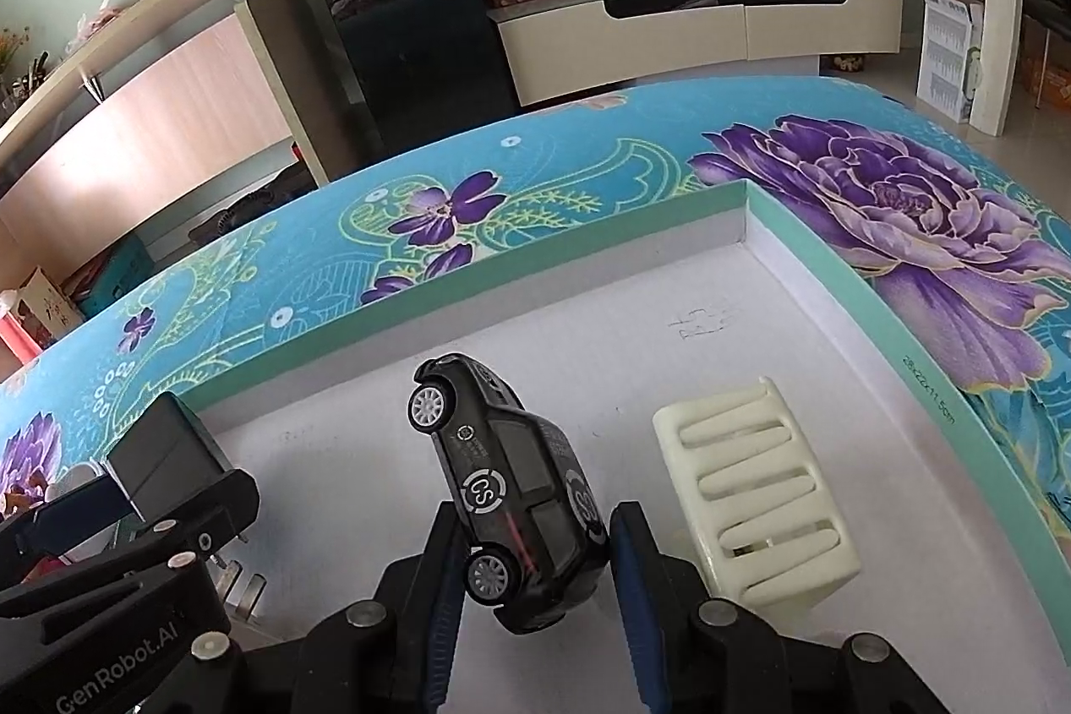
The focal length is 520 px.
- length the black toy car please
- I'd put the black toy car at 6.7 cm.
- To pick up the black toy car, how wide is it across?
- I'd estimate 3.0 cm.
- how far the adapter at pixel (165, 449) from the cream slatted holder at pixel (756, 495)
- Best guess: 18.3 cm.
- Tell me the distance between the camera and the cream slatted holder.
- It's roughly 9.5 cm from the lens.
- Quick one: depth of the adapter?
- Around 14.8 cm.
